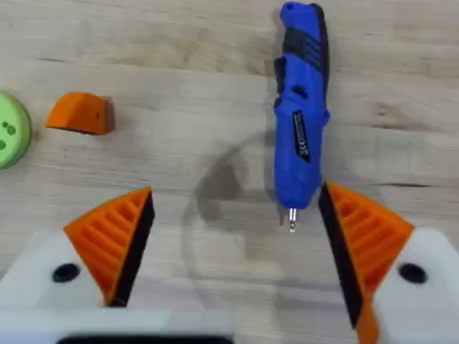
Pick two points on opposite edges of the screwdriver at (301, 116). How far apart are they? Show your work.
Physical size: about 5.3 cm
Endpoints: (275, 116), (328, 116)
Apparent size = 328 - 275 = 53 px
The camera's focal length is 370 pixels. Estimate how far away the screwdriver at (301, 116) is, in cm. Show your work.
Depth = focal length * physical size / apparent size = 370 * 5.3 / 53 = 37.0 cm
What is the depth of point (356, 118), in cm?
39.4
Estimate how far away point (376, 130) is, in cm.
39.3
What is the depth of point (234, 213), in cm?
40.3
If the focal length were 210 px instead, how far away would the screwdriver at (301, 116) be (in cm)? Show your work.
Depth = focal length * physical size / apparent size = 210 * 5.3 / 53 = 21.0 cm
